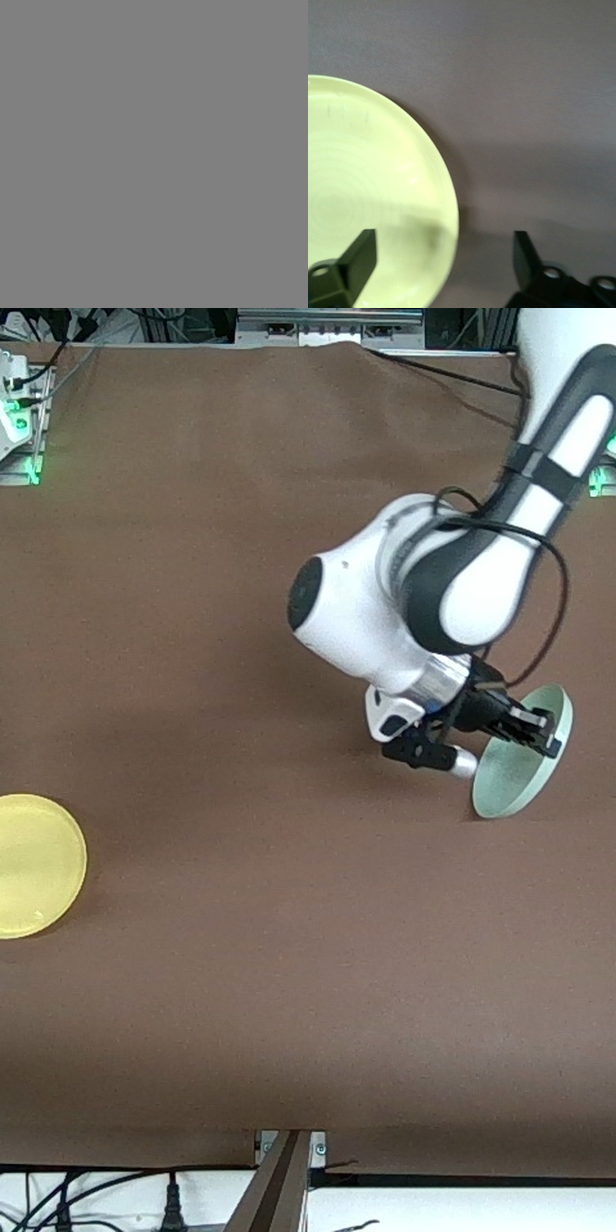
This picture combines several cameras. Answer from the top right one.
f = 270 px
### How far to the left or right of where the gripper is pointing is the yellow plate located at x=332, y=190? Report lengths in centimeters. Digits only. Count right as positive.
-8.3

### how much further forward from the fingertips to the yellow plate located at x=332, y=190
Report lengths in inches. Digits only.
1.1

